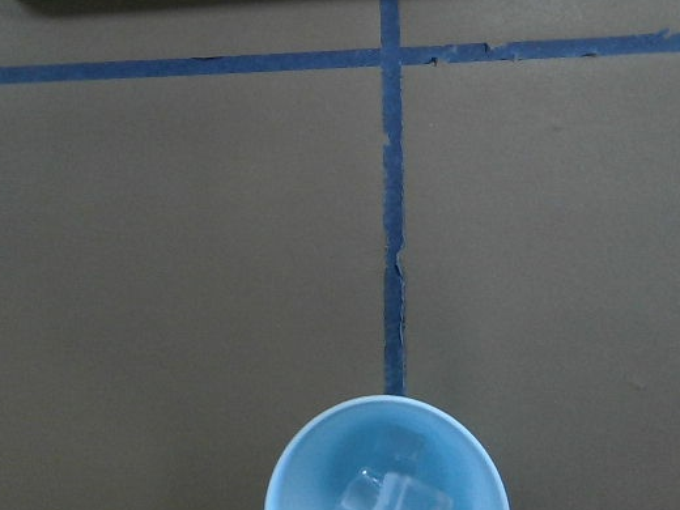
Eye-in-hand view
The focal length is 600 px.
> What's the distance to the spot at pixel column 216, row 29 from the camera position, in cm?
That's 32.0 cm.
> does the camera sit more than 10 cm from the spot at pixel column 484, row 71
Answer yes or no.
Yes
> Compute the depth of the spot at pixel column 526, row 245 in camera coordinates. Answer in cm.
Maybe 28.4 cm.
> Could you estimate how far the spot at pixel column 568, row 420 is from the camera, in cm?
Around 26.8 cm.
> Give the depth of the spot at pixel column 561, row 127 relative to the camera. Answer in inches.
Roughly 11.6 in from the viewpoint.
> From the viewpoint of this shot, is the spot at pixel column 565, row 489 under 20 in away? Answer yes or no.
Yes
